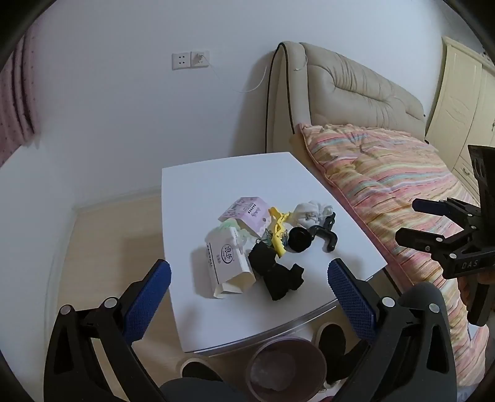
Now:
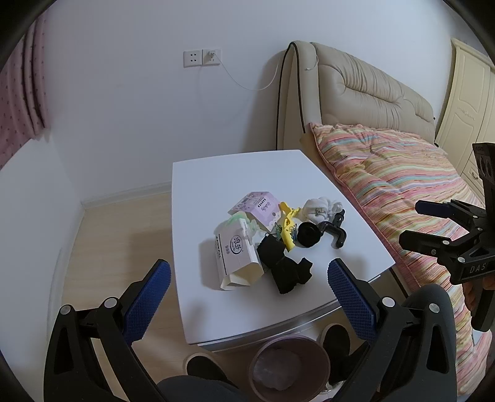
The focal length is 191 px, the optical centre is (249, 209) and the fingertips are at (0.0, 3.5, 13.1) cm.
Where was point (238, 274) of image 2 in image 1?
[230, 282]
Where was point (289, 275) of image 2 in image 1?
[281, 281]
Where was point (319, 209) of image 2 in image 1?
[310, 213]
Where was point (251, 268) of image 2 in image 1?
[242, 277]
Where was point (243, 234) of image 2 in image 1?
[234, 244]
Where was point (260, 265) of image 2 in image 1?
[251, 273]
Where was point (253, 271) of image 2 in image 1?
[245, 280]
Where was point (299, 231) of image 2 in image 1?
[290, 236]
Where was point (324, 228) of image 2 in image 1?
[315, 232]
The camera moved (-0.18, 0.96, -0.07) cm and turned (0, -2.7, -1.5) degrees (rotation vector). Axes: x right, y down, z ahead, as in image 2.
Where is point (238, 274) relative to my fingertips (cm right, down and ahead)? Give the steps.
Match in image 1: (230, 282)
Lens distortion: small
With the camera's turn undone = (230, 282) rotated by (0, 2.7, 1.5) degrees = (237, 281)
Shift in y = 281 - 274 = 7 px, too small to triangulate
Depth ≈ 20.3 cm
Right of the camera ≈ -1.3 cm
Down from the camera ≈ 7.2 cm
From the fingertips = (right, down, depth) - fingertips = (-1.3, 7.2, 20.3) - (0.0, 3.5, 13.1) = (-1.3, 3.7, 7.2) cm
If I closed now, would that point be between the fingertips? no
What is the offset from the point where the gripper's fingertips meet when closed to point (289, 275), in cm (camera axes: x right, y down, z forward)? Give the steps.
Match in image 1: (281, 281)
Lens distortion: small
With the camera's turn undone = (281, 281) rotated by (0, 2.7, 1.5) degrees = (288, 283)
Shift in y = 283 - 275 = 8 px, too small to triangulate
Depth ≈ 21.0 cm
Right of the camera ≈ 4.6 cm
Down from the camera ≈ 7.6 cm
From the fingertips = (right, down, depth) - fingertips = (4.6, 7.6, 21.0) - (0.0, 3.5, 13.1) = (4.6, 4.1, 7.9) cm
If I closed now, would that point be between the fingertips? no
